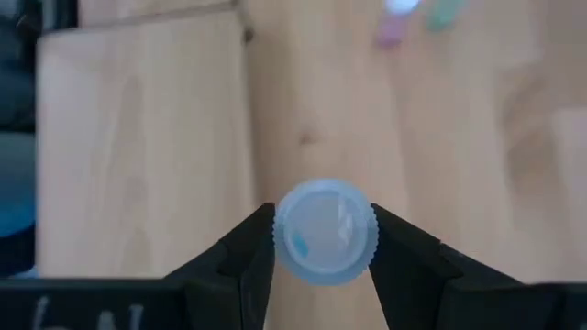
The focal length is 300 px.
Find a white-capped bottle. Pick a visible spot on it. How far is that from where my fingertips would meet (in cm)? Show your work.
Where the fingertips would meet: at (322, 216), depth ≈ 10.9 cm
White-capped bottle: at (323, 228), depth ≈ 8.8 cm
Ahead = object depth - fingertip depth = 8.8 - 10.9 = -2.1 cm
Right of the fingertips ≈ -0.2 cm
Down from the fingertips ≈ 0.0 cm
Distance = √(ahead² + right² + down²) = √((-2.1)² + (-0.2)² + 0.0²) = 2.1 cm
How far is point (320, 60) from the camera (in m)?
0.30
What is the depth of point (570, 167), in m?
0.27
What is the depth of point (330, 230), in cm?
8.8
